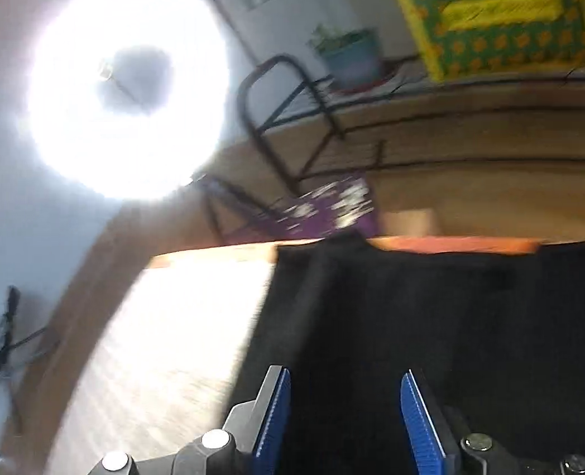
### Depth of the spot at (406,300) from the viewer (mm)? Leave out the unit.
205

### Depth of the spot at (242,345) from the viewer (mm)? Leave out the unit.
265

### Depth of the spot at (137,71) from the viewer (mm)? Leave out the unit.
386

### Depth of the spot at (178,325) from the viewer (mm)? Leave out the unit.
352

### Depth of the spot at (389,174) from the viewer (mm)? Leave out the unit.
833

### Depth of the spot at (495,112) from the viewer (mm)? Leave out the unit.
748

